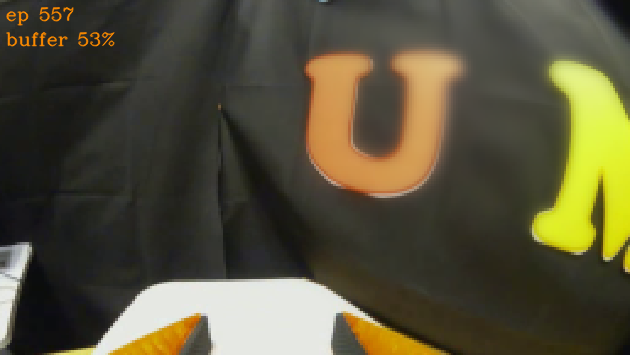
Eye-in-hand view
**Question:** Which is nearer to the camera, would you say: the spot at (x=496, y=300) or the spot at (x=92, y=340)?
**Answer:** the spot at (x=496, y=300)

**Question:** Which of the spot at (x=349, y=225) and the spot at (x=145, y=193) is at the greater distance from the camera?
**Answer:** the spot at (x=145, y=193)

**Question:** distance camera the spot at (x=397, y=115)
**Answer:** around 16.5 inches

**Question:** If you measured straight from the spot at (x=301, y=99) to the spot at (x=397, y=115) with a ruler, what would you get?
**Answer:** around 8.3 inches

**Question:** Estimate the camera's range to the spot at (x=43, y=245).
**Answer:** around 18.0 inches

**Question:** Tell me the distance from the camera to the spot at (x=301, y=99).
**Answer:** around 21.4 inches

